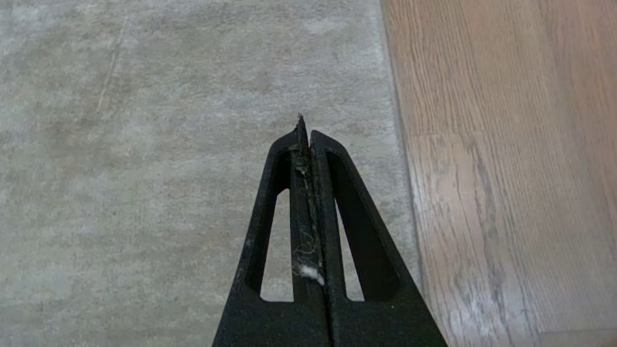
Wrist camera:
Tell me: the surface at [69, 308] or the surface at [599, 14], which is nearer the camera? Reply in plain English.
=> The surface at [69, 308], by the look of it.
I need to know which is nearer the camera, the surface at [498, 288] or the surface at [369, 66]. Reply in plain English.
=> The surface at [498, 288] is closer to the camera.
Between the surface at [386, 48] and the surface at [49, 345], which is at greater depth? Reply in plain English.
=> The surface at [386, 48], it's more distant.
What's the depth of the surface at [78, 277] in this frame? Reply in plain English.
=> It's about 27.1in away.
